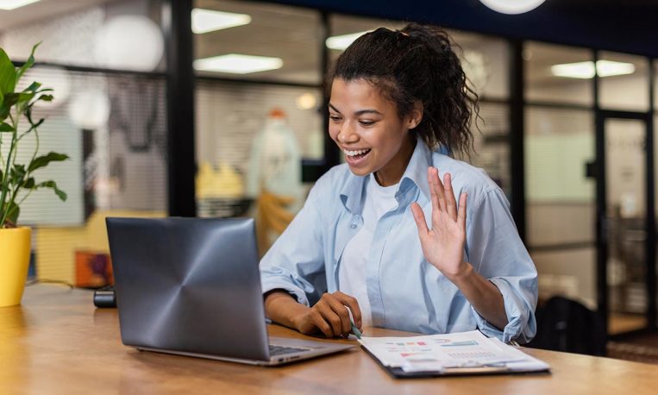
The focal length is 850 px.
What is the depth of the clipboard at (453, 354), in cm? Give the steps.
Edge pixels: (358, 338), (549, 369)
Real size ≈ 32.5 cm
Size in the image = sqrt((549 - 358)^2 + (369 - 338)^2) = 193 px
Distance from the camera = focal length * real size / size in the image = 850 * 32.5 / 193 = 143.1 cm
